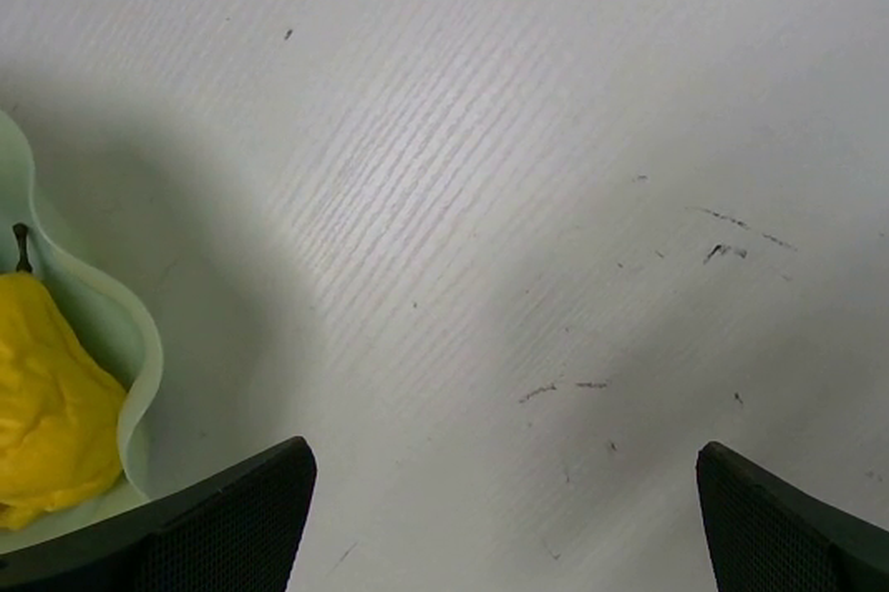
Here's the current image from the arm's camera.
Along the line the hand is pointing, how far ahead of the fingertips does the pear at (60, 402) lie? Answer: 66mm
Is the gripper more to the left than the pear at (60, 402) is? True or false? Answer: false
